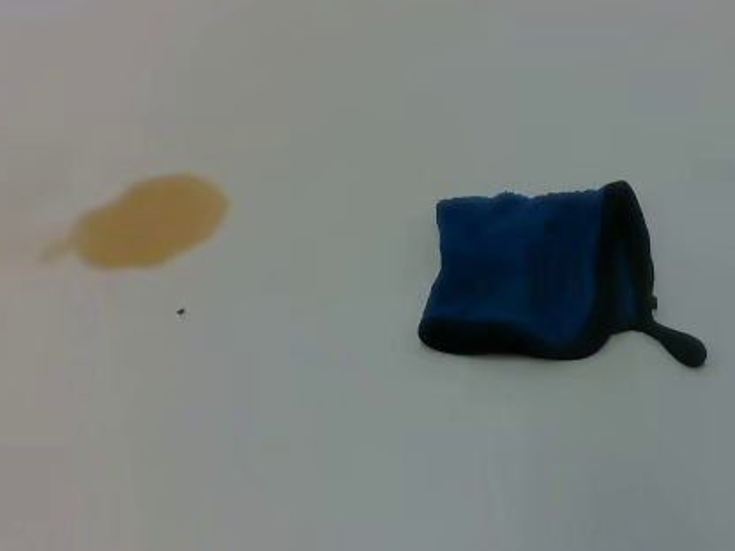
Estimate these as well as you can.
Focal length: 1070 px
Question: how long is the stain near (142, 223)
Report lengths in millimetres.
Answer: about 86 millimetres

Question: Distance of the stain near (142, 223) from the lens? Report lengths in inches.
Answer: about 24.5 inches

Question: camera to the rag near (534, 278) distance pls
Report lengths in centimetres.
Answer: about 57.4 centimetres

